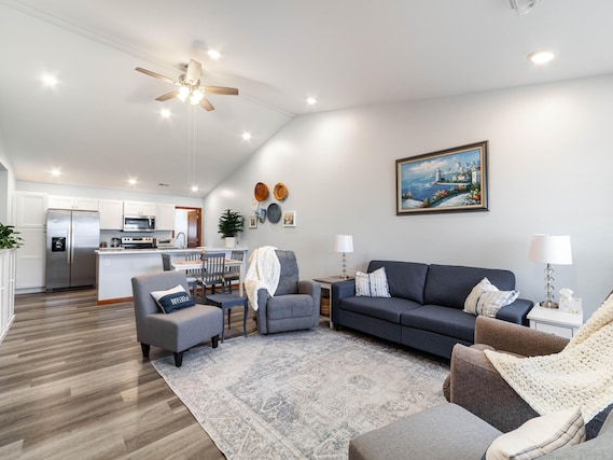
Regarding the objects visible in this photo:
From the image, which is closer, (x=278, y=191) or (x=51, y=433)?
(x=51, y=433)

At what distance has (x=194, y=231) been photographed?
9.02 metres

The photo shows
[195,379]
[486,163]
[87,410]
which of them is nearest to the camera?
[87,410]

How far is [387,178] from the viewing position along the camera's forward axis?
4.22 metres

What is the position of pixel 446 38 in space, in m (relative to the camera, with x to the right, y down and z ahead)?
(1.17, -1.61, 2.46)

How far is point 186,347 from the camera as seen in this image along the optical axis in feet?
9.15

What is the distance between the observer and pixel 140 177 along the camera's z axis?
6.72 metres

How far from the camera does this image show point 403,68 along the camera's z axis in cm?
305

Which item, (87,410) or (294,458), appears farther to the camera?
(87,410)

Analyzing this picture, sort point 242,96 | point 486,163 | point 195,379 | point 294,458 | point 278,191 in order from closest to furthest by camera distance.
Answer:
1. point 294,458
2. point 195,379
3. point 486,163
4. point 242,96
5. point 278,191

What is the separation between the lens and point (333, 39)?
2700mm

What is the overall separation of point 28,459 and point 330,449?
171 centimetres

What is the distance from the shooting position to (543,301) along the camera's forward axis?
2.94 meters

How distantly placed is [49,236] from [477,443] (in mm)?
7787

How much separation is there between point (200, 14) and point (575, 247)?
4.11m

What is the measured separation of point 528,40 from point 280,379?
344cm

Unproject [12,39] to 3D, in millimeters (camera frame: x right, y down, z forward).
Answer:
(-3256, -2111, 3176)

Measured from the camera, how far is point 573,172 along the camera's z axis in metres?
2.83

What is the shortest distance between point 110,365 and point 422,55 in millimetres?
4191

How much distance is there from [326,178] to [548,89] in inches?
117

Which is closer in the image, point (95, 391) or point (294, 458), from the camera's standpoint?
point (294, 458)

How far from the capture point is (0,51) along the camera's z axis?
3287 mm

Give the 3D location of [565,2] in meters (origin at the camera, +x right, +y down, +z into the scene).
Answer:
(1.68, -1.48, 1.92)
